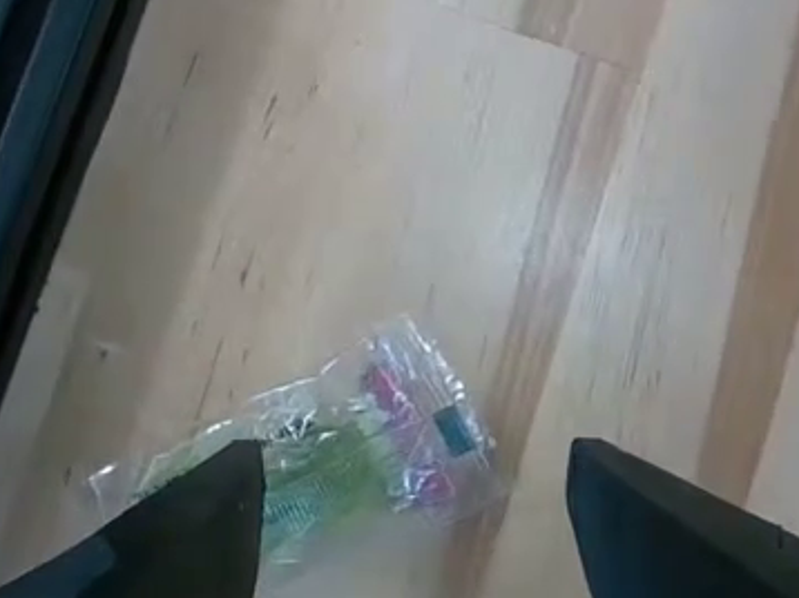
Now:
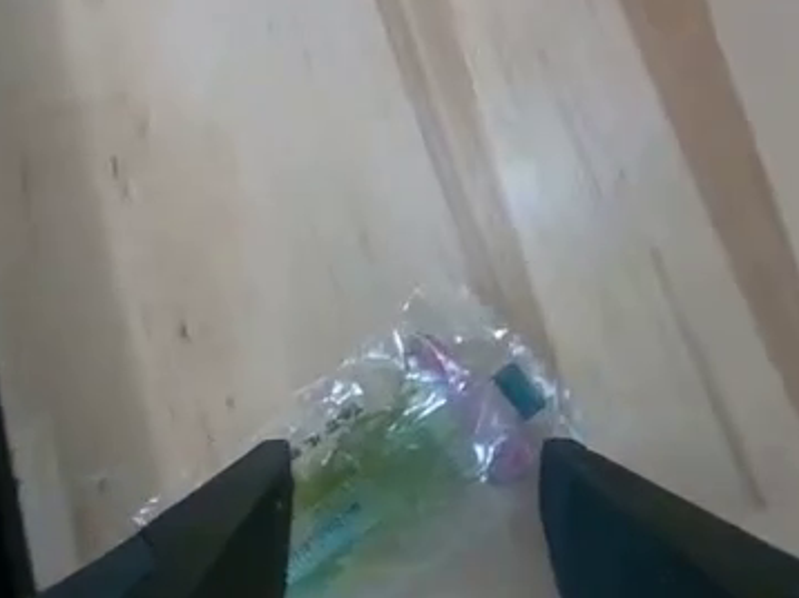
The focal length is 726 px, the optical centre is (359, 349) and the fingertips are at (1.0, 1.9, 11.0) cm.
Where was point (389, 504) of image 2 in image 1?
[326, 509]
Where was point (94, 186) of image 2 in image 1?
[245, 110]
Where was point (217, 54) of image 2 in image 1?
[410, 67]
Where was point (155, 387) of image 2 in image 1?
[194, 302]
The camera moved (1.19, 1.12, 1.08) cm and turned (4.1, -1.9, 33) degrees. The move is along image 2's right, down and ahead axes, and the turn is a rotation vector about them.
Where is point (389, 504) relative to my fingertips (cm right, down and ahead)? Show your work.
Same point in image 1: (326, 509)
Lens distortion: small
Without the rotation = (326, 509) rotated by (-4.1, 1.9, -33) degrees = (457, 547)
Disparity in x = 457 - 389 = 68 px
Pixels from centre = 457 - 359 = 98 px
Depth = (focal length * move right - pixels from centre * move ahead) / disparity = (726 * 1.19 - 98 * 1.08) / 68 = (863.94 - 105.84) / 68 = 758.1 / 68 = 11.1 cm
Right of the camera = (x - centre x) * depth / focal length = (389 - 359) * 11.1 / 726 = 0.5 cm
Down from the camera = (y - centre y) * depth / focal length = (504 - 349) * 11.1 / 726 = 2.4 cm
From the fingertips = (right, down, depth) - fingertips = (0.5, 2.4, 11.1) - (1.0, 1.9, 11.0) = (-0.5, 0.5, 0.1) cm
Would the fingertips close on that exact spot? yes
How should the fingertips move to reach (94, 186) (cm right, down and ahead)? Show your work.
Same point in image 1: (245, 110)
Lens distortion: small
Without the rotation = (245, 110) rotated by (-4.1, 1.9, -33) degrees = (175, 256)
Disparity in x = 175 - 94 = 81 px
Pixels from centre = 175 - 359 = -184 px
Depth = (focal length * move right - pixels from centre * move ahead) / disparity = (726 * 1.19 - (-184) * 1.08) / 81 = (863.94 - (-198.72)) / 81 = 1062.66 / 81 = 13.1 cm
Right of the camera = (x - centre x) * depth / focal length = (94 - 359) * 13.1 / 726 = -4.8 cm
Down from the camera = (y - centre y) * depth / focal length = (186 - 349) * 13.1 / 726 = -2.9 cm
From the fingertips = (right, down, depth) - fingertips = (-4.8, -2.9, 13.1) - (1.0, 1.9, 11.0) = (-5.8, -4.8, 2.1) cm
Would the fingertips close on that exact spot? no
